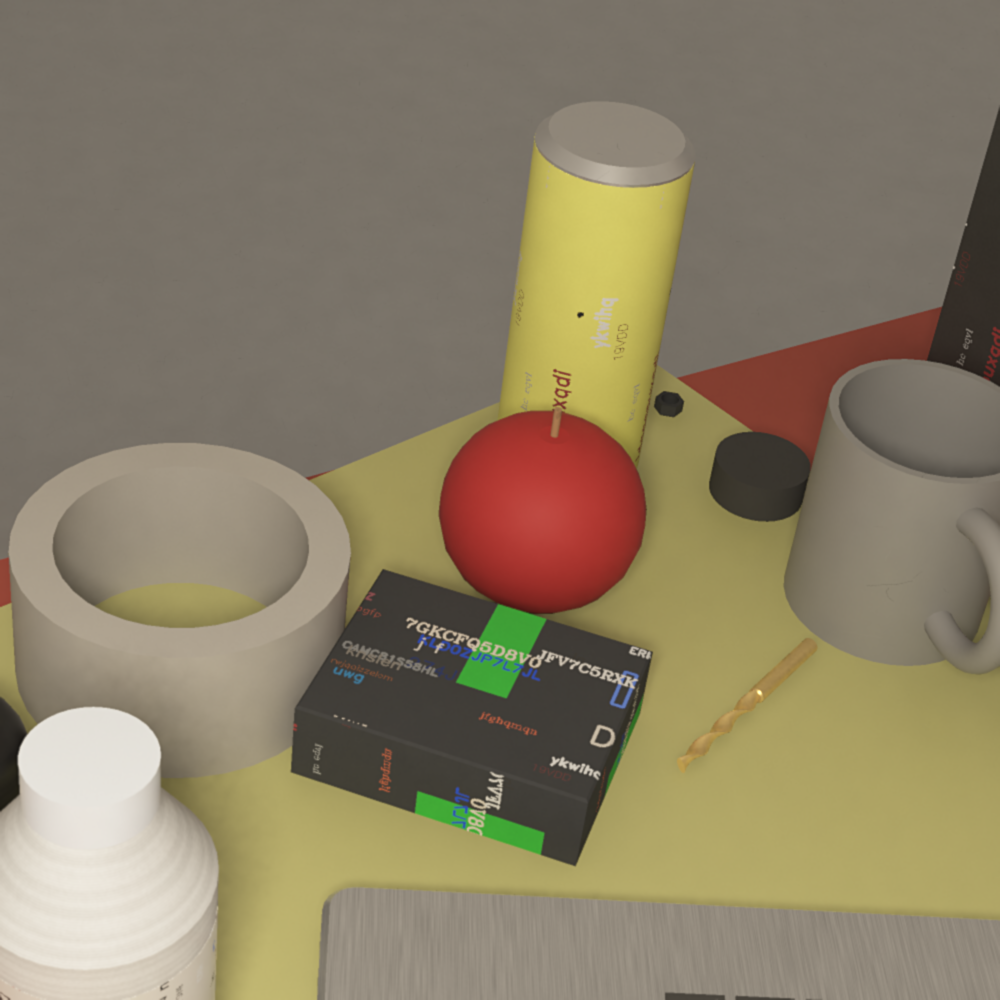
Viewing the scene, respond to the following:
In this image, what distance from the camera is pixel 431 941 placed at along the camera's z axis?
1.769ft

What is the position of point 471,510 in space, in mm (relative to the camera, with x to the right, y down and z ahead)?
(-9, 3, 635)

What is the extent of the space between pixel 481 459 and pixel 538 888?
14.1 centimetres

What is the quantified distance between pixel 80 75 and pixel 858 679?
235.2 centimetres

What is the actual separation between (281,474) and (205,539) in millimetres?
37

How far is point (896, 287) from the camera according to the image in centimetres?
258.9

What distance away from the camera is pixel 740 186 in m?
2.759

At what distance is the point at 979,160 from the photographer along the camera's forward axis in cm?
289.8

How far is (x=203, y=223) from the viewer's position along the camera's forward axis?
253.0cm

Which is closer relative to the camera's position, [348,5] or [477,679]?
[477,679]

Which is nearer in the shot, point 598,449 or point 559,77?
point 598,449

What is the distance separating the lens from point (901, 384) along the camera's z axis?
67.6cm

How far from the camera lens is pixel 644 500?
2.147 ft

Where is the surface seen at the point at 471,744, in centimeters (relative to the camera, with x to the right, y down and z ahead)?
(-0.8, 7.0, 57.7)

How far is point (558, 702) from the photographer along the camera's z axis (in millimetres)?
594

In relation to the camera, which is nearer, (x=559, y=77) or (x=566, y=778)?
(x=566, y=778)

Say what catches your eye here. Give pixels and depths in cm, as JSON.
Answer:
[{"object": "bottle", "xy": [103, 870], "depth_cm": 43.2}]

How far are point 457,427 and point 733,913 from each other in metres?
0.249
